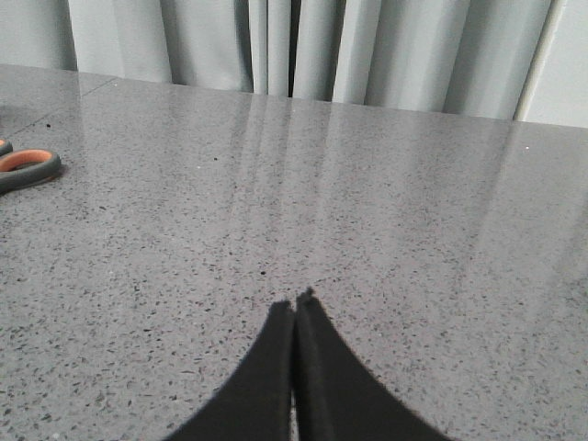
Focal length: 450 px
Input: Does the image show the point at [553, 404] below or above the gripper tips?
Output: below
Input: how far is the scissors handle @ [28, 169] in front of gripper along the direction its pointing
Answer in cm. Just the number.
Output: 21.9
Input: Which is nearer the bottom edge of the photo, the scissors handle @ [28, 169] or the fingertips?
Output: the fingertips
